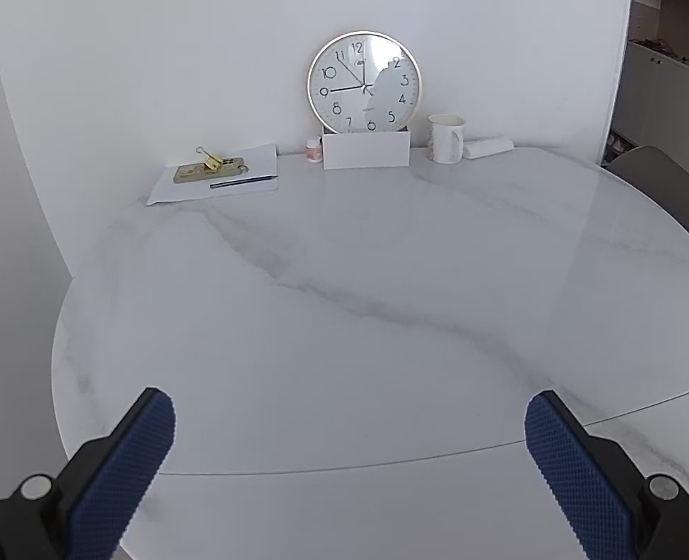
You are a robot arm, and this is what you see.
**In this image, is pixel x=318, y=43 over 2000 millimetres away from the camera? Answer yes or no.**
No.

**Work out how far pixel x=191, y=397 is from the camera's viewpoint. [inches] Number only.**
19.6

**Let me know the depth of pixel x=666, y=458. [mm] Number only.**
388

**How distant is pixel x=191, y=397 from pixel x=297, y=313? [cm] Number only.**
19.0

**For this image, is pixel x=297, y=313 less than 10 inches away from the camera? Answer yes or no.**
No.

